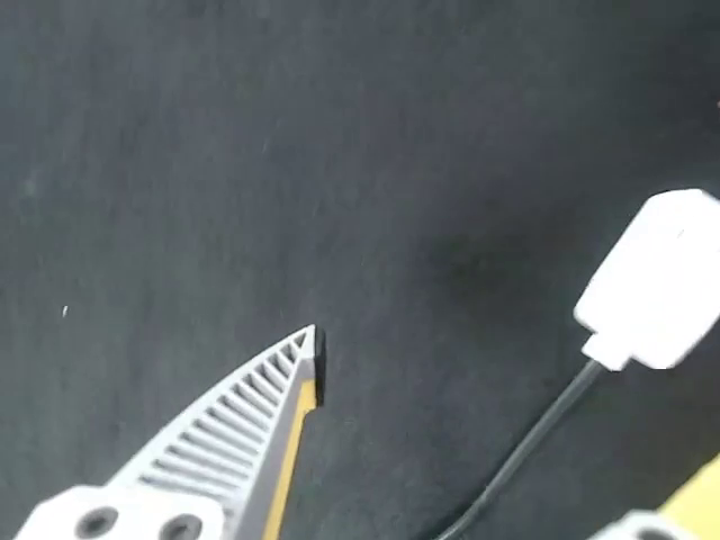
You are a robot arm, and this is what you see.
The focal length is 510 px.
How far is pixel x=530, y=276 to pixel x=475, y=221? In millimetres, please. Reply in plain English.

They're about 27 mm apart.

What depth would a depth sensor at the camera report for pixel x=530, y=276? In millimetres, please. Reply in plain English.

Maybe 176 mm.

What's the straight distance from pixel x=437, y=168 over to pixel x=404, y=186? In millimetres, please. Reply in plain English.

Close to 13 mm.

